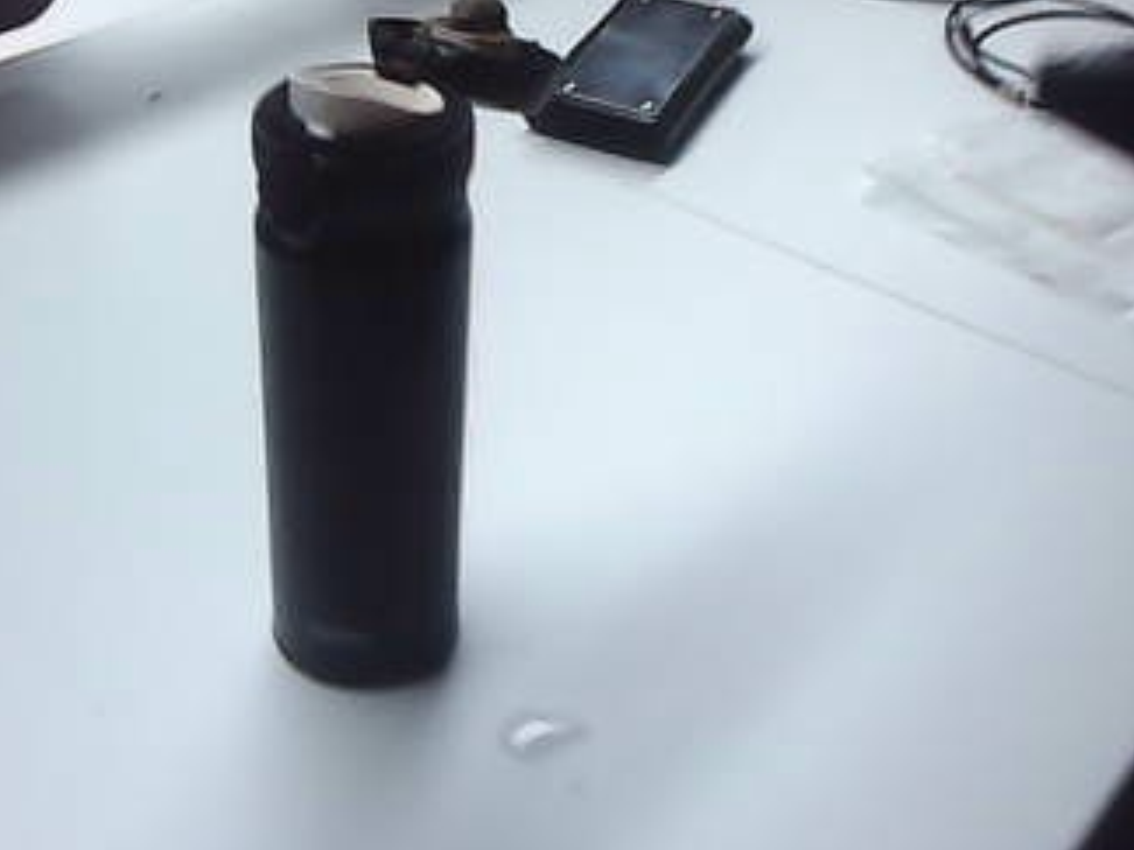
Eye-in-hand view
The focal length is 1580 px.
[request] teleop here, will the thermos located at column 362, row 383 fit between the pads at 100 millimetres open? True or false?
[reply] True
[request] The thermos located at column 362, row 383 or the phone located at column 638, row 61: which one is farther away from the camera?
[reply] The phone
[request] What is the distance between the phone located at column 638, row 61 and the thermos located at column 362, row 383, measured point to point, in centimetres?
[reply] 47.5 centimetres
